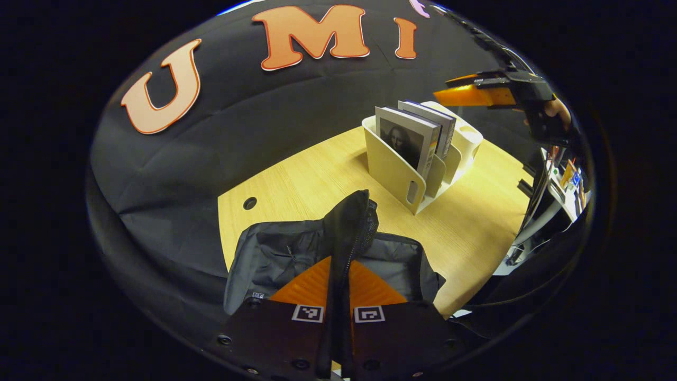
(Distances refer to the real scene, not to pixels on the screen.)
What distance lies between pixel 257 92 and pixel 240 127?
0.463 feet

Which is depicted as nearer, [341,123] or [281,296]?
[281,296]

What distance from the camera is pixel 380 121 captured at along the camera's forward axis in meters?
0.373

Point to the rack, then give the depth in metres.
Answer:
(391, 170), 0.407 metres

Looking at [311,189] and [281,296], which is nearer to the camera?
[281,296]

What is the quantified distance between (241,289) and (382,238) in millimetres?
324

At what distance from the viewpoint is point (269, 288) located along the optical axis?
0.919 feet

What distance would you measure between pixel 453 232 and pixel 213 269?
951 millimetres

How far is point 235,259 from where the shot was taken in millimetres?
317

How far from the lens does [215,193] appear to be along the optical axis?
59.3 centimetres

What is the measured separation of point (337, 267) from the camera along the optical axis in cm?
11.7

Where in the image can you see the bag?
(295, 253)

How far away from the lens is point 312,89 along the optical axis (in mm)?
462

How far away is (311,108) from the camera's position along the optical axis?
53.0cm

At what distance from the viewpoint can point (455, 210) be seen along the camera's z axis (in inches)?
15.33

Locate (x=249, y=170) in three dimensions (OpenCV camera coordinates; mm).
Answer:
(-350, -112, 613)

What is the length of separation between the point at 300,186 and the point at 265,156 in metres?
0.214

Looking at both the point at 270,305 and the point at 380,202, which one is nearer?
the point at 270,305

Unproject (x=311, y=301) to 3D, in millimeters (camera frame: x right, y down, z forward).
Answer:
(-14, 67, 76)
